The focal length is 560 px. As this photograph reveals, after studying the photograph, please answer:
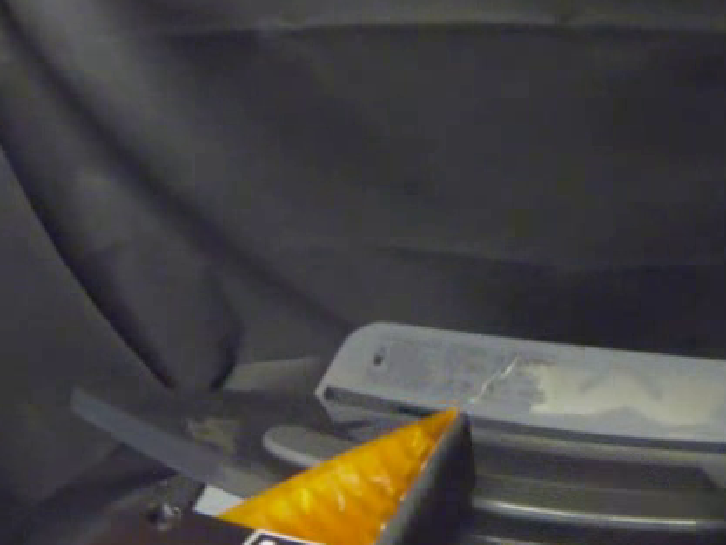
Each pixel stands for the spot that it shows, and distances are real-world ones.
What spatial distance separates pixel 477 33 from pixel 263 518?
1.568 feet

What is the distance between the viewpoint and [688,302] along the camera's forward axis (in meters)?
0.626

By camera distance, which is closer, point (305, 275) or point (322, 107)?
point (322, 107)

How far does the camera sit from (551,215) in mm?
592

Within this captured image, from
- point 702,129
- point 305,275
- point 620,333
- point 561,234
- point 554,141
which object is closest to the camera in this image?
point 702,129

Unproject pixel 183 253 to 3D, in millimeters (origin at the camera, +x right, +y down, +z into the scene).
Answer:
(-308, -24, 900)

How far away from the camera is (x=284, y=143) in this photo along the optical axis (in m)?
0.651

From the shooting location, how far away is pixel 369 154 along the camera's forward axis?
61.6cm

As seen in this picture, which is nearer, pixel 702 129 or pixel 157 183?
pixel 702 129

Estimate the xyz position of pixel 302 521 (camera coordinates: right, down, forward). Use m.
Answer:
(-0.019, 0.058, 0.106)

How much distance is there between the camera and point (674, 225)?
0.543 m

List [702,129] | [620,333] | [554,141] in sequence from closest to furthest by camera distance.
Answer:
[702,129] → [554,141] → [620,333]

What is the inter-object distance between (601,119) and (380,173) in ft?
0.848

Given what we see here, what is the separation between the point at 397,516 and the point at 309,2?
0.527m

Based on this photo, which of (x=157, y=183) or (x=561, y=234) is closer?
(x=561, y=234)

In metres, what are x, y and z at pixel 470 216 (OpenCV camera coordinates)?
(0.125, -0.074, 0.636)

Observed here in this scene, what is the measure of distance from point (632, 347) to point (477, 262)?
0.276 m

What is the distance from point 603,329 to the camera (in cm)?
71.8

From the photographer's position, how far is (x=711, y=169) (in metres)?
0.472

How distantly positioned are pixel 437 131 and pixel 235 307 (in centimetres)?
57.0

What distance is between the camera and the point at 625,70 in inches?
16.89

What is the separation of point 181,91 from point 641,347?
2.418 ft

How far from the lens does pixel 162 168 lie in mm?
762
